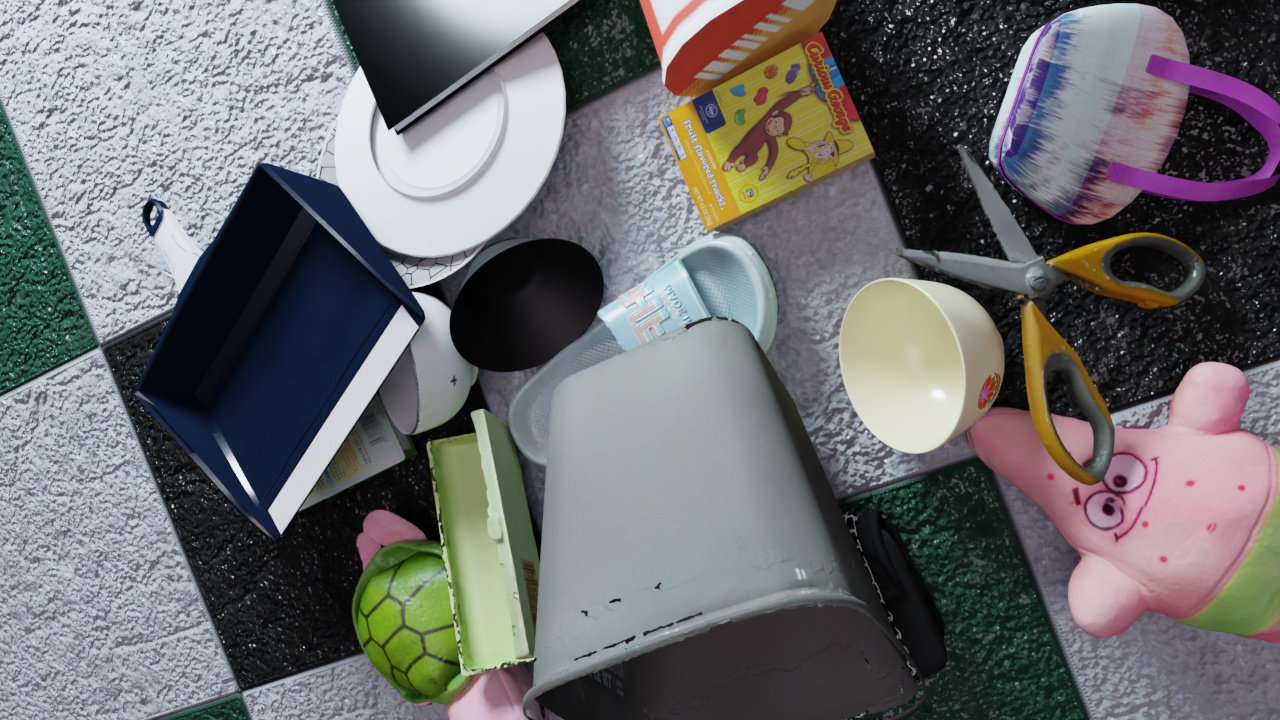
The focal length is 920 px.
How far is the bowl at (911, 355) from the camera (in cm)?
62.1
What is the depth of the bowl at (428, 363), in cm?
72.7
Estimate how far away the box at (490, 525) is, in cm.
70.6
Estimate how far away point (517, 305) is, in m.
0.68
